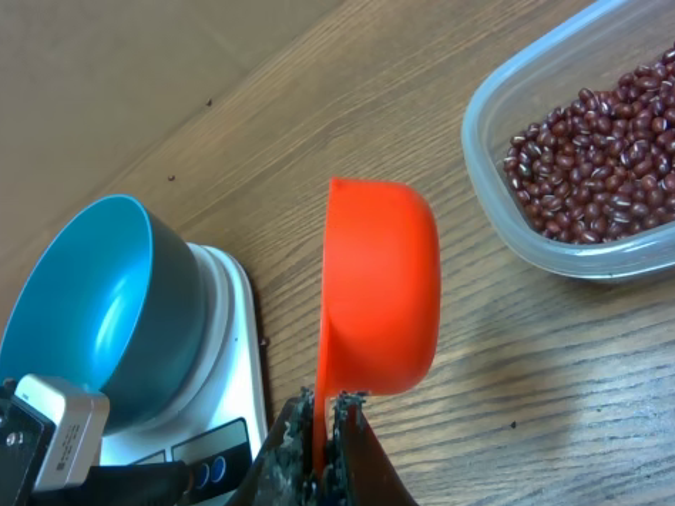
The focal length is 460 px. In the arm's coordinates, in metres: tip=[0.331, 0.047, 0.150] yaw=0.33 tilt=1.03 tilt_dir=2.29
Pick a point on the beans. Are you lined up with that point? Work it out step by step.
Beans: pixel (652, 128)
Where the gripper would land if lowered vertically: (516, 466)
Offset right in the image ≈ 0.089 m
Offset up in the image ≈ 0.126 m
Image right, in the arm's axes = (cos(yaw), sin(yaw)) = (cos(0.33), sin(0.33)) = (0.946, 0.324)
Image up, in the arm's axes = (-sin(yaw), cos(yaw)) = (-0.324, 0.946)
Move = offset right * image right + offset up * image up = 0.089 * (0.946, 0.324) + 0.126 * (-0.324, 0.946) = (0.043, 0.148) m
Target = tip + move = (0.331, 0.047) + (0.043, 0.148) = (0.374, 0.195) m
Length of the move = sqrt(0.043^2 + 0.148^2) = 0.154 m
Lined up (within 0.02 m)? 0.154 >= 0.02, so no
